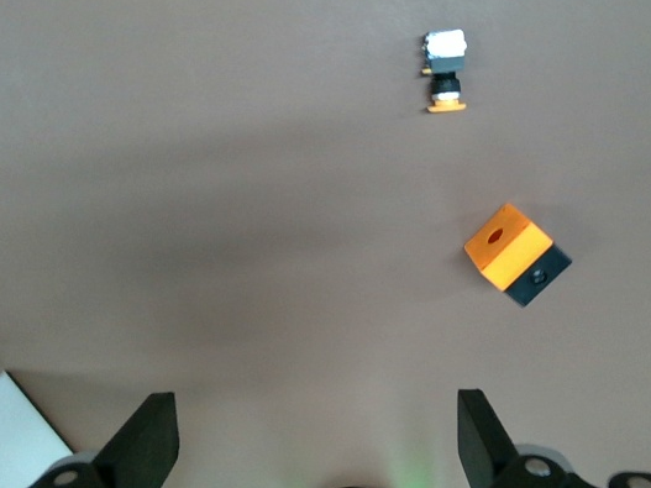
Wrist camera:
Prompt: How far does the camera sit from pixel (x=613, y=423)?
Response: 0.639 m

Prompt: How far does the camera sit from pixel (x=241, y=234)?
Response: 0.552 m

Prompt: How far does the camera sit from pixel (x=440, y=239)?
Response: 0.548 m

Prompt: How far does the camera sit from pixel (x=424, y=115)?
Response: 0.498 m

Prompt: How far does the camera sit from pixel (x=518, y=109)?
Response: 0.492 m

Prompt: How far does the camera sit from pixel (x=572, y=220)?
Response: 0.535 m

